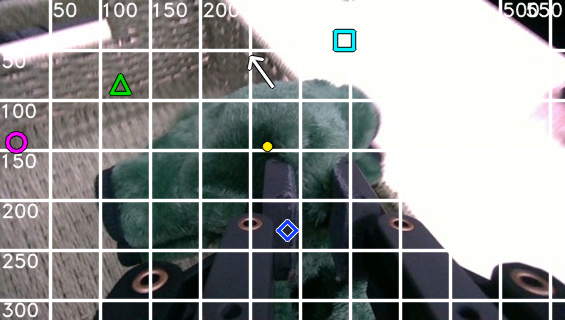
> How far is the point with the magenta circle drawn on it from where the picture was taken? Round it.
27 cm.
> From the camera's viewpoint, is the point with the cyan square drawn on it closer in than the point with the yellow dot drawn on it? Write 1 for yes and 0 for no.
0
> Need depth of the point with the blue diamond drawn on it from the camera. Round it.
8 cm.
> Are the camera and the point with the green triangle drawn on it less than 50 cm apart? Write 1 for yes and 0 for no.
1
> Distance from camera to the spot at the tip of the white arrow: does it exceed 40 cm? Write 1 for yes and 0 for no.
0
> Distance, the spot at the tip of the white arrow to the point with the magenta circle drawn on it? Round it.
24 cm.
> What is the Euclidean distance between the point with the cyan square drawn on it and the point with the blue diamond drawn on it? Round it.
41 cm.
